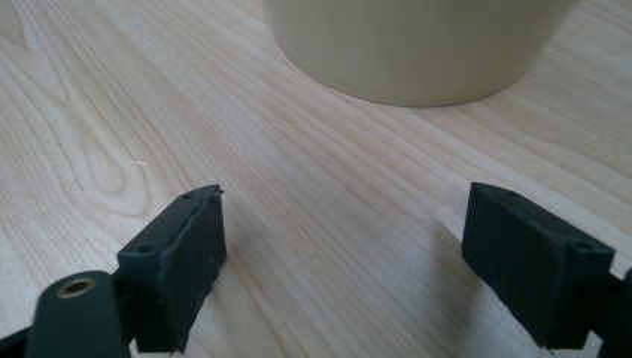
| range to pixel (531,254) | 65 mm. |
| the beige round container at (418,45) camera depth | 108 mm. |
| larger camera distance pixel (623,111) or pixel (286,334) | Pixel (623,111). |
| pixel (465,175) camera range | 116 mm. |
